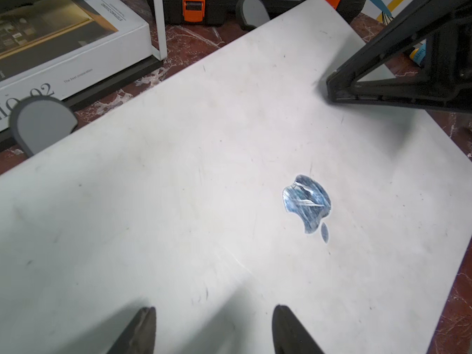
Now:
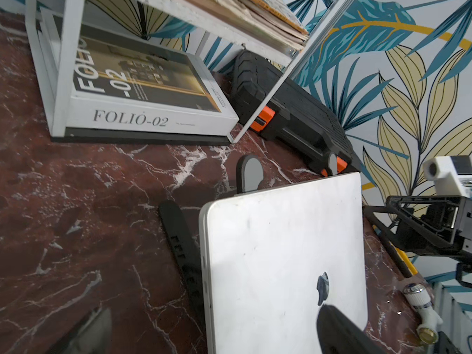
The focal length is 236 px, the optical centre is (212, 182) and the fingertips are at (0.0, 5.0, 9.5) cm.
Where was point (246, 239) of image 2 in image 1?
[23, 240]
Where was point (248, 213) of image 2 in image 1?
[11, 199]
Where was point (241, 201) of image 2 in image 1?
out of view
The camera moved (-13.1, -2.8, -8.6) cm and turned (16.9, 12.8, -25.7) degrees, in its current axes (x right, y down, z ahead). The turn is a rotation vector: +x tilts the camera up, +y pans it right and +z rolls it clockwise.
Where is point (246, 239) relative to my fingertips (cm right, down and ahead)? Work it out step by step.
Match in image 1: (23, 240)
Lens distortion: small
With the camera's turn undone = (23, 240) rotated by (-16.9, -12.8, 25.7) degrees = (-133, 206)
Disparity in x = -133 - 246 = -379 px
Pixels from centre = -133 - 212 = -345 px
Depth = (focal length · move right - pixels from centre · move ahead) / disparity = (236 · (-13.1) - (-345) · (-8.6)) / (-379) = (-3091.6 - 2967) / (-379) = -6058.6 / (-379) = 16.0 cm
Right of the camera ≈ 2.3 cm
Down from the camera ≈ 3.6 cm
Offset = (right, down, depth) - fingertips = (2.3, 3.6, 16.0) - (0.0, 5.0, 9.5) = (2.3, -1.4, 6.5) cm
Between the fingers? no
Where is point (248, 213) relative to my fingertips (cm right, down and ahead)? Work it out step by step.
Match in image 1: (11, 199)
Lens distortion: small
With the camera's turn undone = (11, 199) rotated by (-16.9, -12.8, 25.7) degrees = (-104, 153)
Disparity in x = -104 - 248 = -352 px
Pixels from centre = -104 - 212 = -316 px
Depth = (focal length · move right - pixels from centre · move ahead) / disparity = (236 · (-13.1) - (-316) · (-8.6)) / (-352) = (-3091.6 - 2717.6) / (-352) = -5809.2 / (-352) = 16.5 cm
Right of the camera ≈ 2.5 cm
Down from the camera ≈ 2.0 cm
Offset = (right, down, depth) - fingertips = (2.5, 2.0, 16.5) - (0.0, 5.0, 9.5) = (2.5, -3.0, 7.0) cm
Between the fingers? no
